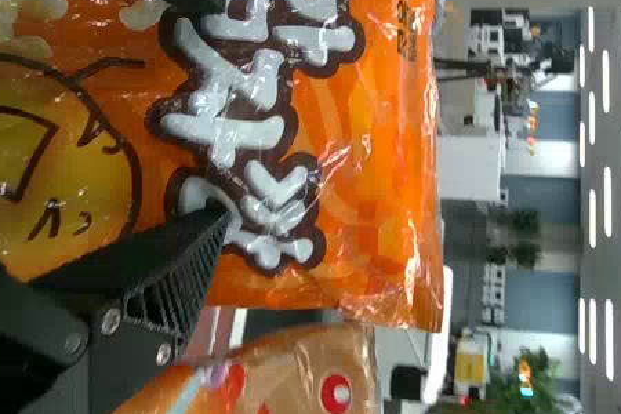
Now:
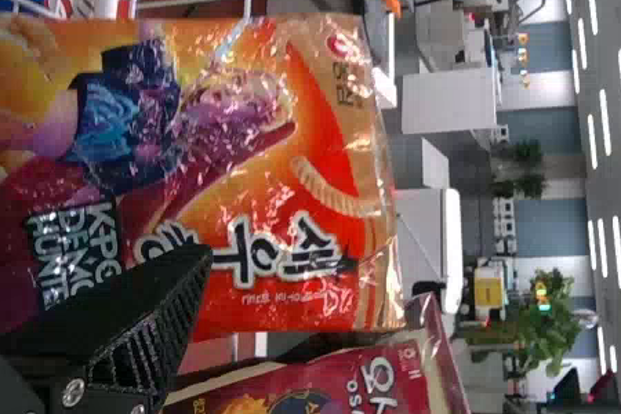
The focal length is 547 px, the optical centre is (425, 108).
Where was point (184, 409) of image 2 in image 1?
out of view
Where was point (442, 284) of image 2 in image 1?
[423, 371]
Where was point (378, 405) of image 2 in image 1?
out of view
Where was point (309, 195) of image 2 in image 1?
out of view
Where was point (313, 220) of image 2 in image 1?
out of view
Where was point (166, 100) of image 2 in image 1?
out of view
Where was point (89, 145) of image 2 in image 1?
out of view
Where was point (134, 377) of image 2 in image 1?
on the gripper
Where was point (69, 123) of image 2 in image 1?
out of view
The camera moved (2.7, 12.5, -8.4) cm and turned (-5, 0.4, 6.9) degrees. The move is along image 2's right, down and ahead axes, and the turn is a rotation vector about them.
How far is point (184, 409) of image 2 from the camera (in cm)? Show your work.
Match in image 1: out of view, so can't triangulate
Depth by eye: about 22.6 cm
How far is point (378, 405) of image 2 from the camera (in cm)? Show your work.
Match in image 1: out of view, so can't triangulate
Depth by eye: about 25.0 cm
